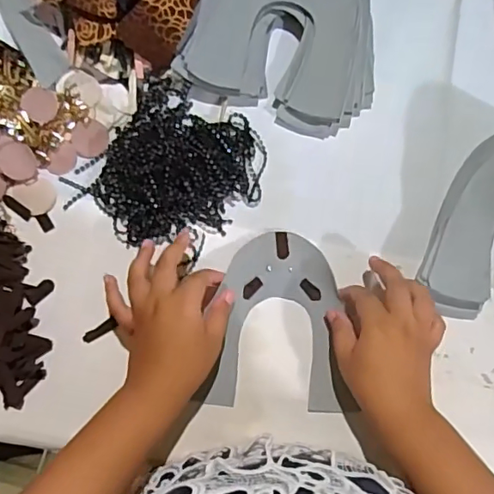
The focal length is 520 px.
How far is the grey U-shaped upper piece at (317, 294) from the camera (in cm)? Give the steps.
Opposite edges: (307, 240), (308, 410)
Real size ≈ 15.4 cm
Size in pixels = sqrt((308 - 307)^2 + (410 - 240)^2) = 170 px
Distance from the camera = focal length * real size / size in pixels = 520 * 15.4 / 170 = 47.1 cm
